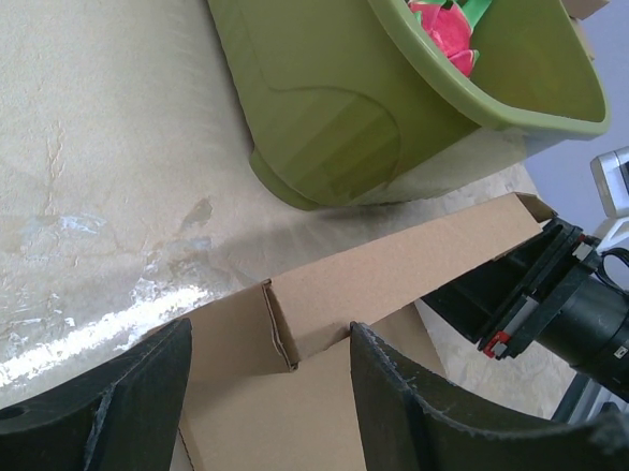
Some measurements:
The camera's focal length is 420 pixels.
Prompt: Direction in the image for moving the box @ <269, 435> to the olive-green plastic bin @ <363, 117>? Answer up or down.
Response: Up

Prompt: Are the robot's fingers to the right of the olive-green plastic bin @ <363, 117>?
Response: No

